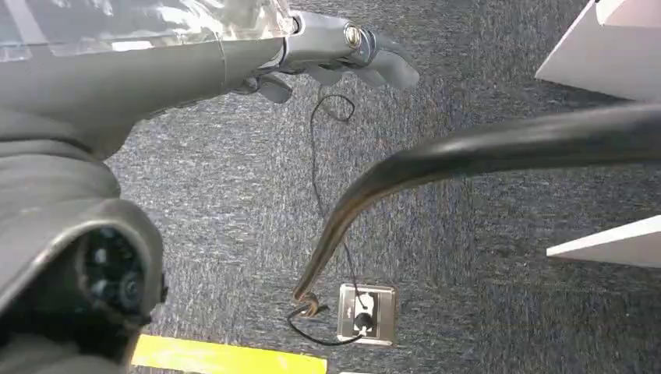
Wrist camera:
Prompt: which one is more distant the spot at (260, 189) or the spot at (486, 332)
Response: The spot at (260, 189).

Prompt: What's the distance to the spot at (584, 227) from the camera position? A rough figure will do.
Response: About 0.69 m.

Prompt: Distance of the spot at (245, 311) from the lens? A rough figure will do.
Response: About 0.70 m.

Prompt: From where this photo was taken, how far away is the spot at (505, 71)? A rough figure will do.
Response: About 0.79 m.

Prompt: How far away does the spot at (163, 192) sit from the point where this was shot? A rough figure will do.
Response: About 0.77 m.

